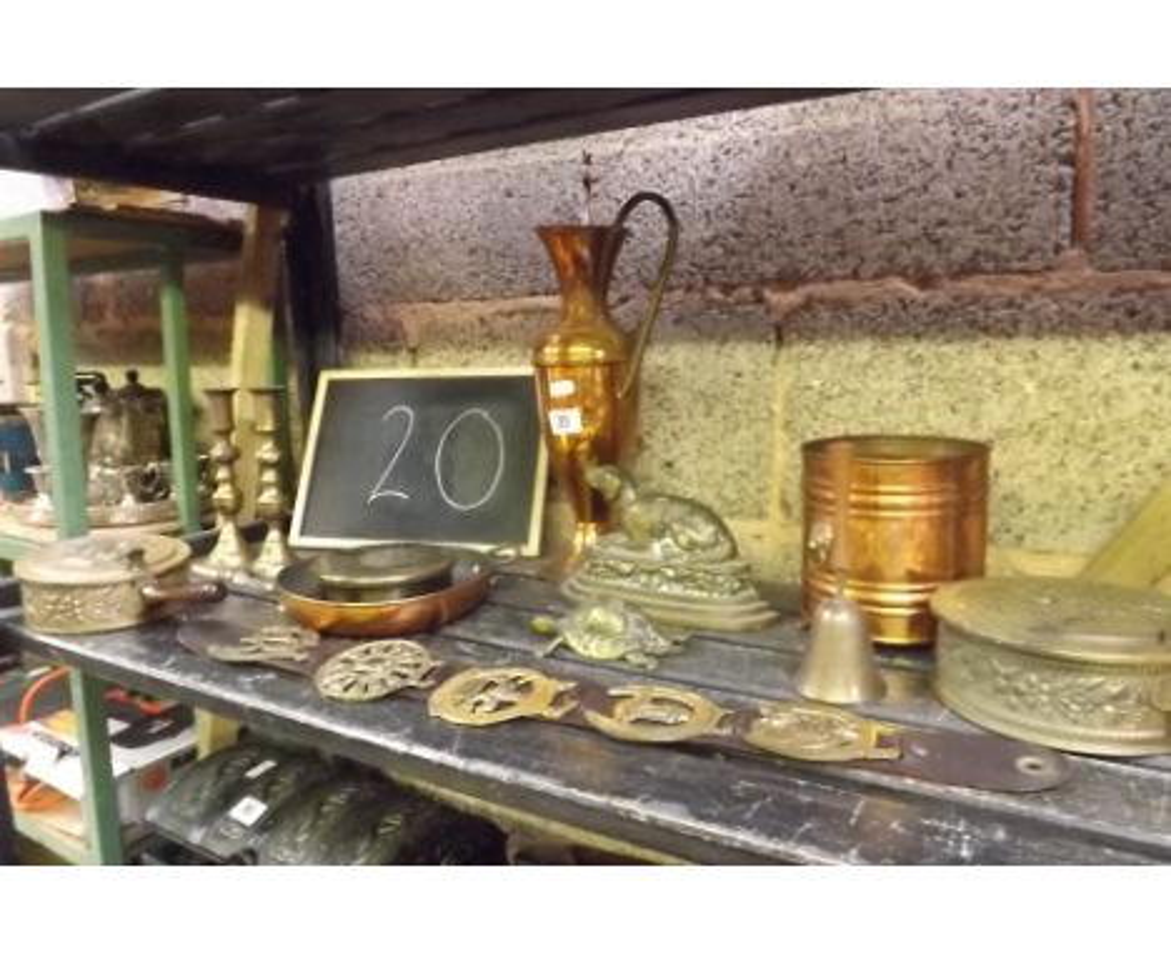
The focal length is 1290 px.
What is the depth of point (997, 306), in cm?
101.4
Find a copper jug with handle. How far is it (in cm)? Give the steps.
Location: (594, 361)
Edges: (571, 559), (631, 196)
Apparent size = sqrt((631 - 571)^2 + (559 - 196)^2) = 368 px
Actual size ≈ 30.2 cm
Distance = focal length * actual size / apparent size = 1290 * 30.2 / 368 = 105.9 cm
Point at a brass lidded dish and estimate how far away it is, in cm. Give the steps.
Location: (106, 581)
Edges: (21, 591), (221, 586)
Apparent size = sqrt((221 - 21)^2 + (591 - 586)^2) = 200 px
Actual size ≈ 15.7 cm
Distance = focal length * actual size / apparent size = 1290 * 15.7 / 200 = 101.3 cm
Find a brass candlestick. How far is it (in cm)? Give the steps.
Location: (268, 486)
Edges: (266, 389), (271, 584)
Apparent size = sqrt((271 - 266)^2 + (584 - 389)^2) = 195 px
Actual size ≈ 17.8 cm
Distance = focal length * actual size / apparent size = 1290 * 17.8 / 195 = 117.8 cm
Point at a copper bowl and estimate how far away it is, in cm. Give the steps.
Location: (389, 609)
Edges: (283, 606), (486, 594)
Apparent size = sqrt((486 - 283)^2 + (606 - 594)^2) = 203 px
Actual size ≈ 15.4 cm
Distance = focal length * actual size / apparent size = 1290 * 15.4 / 203 = 97.9 cm
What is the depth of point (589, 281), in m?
1.065
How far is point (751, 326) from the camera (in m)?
1.122
